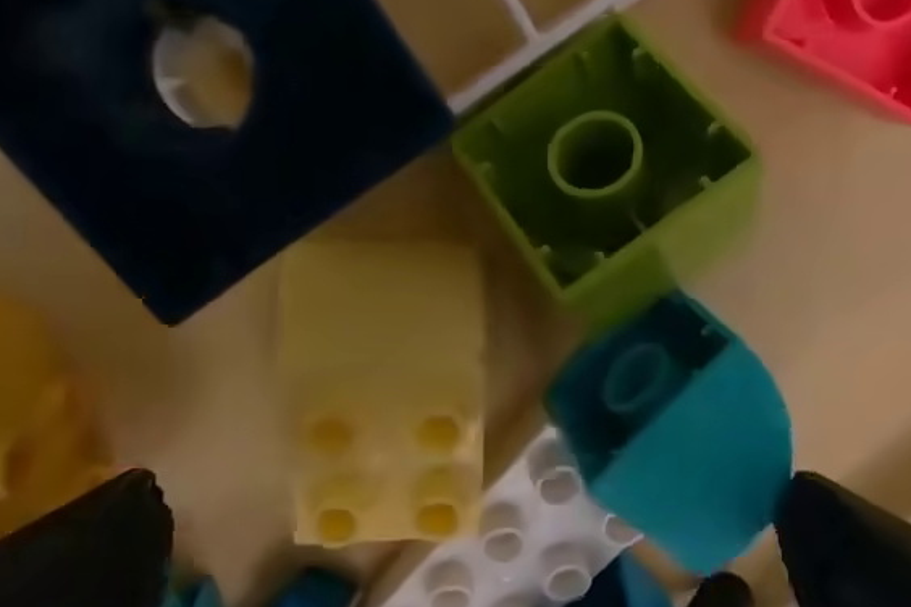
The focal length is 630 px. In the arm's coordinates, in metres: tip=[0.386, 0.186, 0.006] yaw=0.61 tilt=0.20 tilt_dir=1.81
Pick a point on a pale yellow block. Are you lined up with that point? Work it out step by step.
Pale yellow block: pixel (383, 388)
Spot straight below the gripper: (465, 478)
Gap right in the image ~ -0.013 m
Gap up in the image ~ 0.016 m
Image right, in the arm's axes = (cos(yaw), sin(yaw)) = (cos(0.61), sin(0.61)) = (0.820, 0.573)
Image up, in the arm's axes = (-sin(yaw), cos(yaw)) = (-0.573, 0.820)
Move = gap right * image right + gap up * image up = -0.013 * (0.820, 0.573) + 0.016 * (-0.573, 0.820) = (-0.020, 0.006) m
New position = tip + move = (0.386, 0.186) + (-0.020, 0.006) = (0.366, 0.192) m
Length of the move = sqrt((-0.020)**2 + 0.006**2) = 0.021 m
Lined up (within 0.02 m)? 0.021 >= 0.02, so no
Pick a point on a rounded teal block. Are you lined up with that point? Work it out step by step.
Rounded teal block: pixel (687, 443)
Spot straight below the gripper: (465, 478)
Gap right in the image ~ 0.033 m
Gap up in the image ~ 0.010 m
Image right, in the arm's axes = (cos(yaw), sin(yaw)) = (cos(0.61), sin(0.61)) = (0.820, 0.573)
Image up, in the arm's axes = (-sin(yaw), cos(yaw)) = (-0.573, 0.820)
Move = gap right * image right + gap up * image up = 0.033 * (0.820, 0.573) + 0.010 * (-0.573, 0.820) = (0.021, 0.027) m
New position = tip + move = (0.386, 0.186) + (0.021, 0.027) = (0.407, 0.213) m
Length of the move = sqrt(0.021**2 + 0.027**2) = 0.034 m
Lined up (within 0.02 m)? 0.034 >= 0.02, so no
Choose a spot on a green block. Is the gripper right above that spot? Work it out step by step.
Green block: pixel (606, 160)
Spot straight below the gripper: (465, 478)
Gap right in the image ~ 0.022 m
Gap up in the image ~ 0.051 m
Image right, in the arm's axes = (cos(yaw), sin(yaw)) = (cos(0.61), sin(0.61)) = (0.820, 0.573)
Image up, in the arm's axes = (-sin(yaw), cos(yaw)) = (-0.573, 0.820)
Move = gap right * image right + gap up * image up = 0.022 * (0.820, 0.573) + 0.051 * (-0.573, 0.820) = (-0.011, 0.054) m
New position = tip + move = (0.386, 0.186) + (-0.011, 0.054) = (0.375, 0.240) m
Length of the move = sqrt((-0.011)**2 + 0.054**2) = 0.055 m
Lined up (within 0.02 m)? 0.055 >= 0.02, so no
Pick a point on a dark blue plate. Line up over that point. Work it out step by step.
Dark blue plate: pixel (260, 225)
Spot straight below the gripper: (465, 478)
Gap right in the image ~ -0.020 m
Gap up in the image ~ 0.048 m
Image right, in the arm's axes = (cos(yaw), sin(yaw)) = (cos(0.61), sin(0.61)) = (0.820, 0.573)
Image up, in the arm's axes = (-sin(yaw), cos(yaw)) = (-0.573, 0.820)
Move = gap right * image right + gap up * image up = -0.020 * (0.820, 0.573) + 0.048 * (-0.573, 0.820) = (-0.044, 0.028) m
New position = tip + move = (0.386, 0.186) + (-0.044, 0.028) = (0.342, 0.214) m
Length of the move = sqrt((-0.044)**2 + 0.028**2) = 0.052 m
Lined up to begin with (within 0.02 m)? 0.052 >= 0.02, so no
